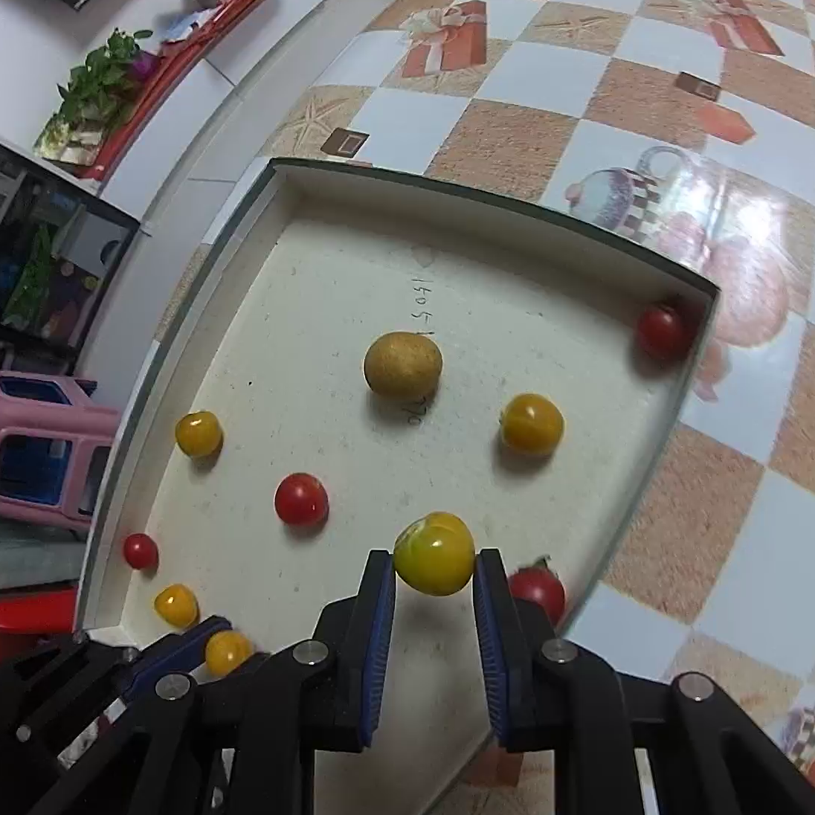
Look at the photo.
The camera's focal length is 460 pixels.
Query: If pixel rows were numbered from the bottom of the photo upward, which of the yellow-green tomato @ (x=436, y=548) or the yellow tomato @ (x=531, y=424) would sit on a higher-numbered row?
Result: the yellow tomato
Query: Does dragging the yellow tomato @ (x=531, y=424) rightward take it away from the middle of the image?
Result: yes
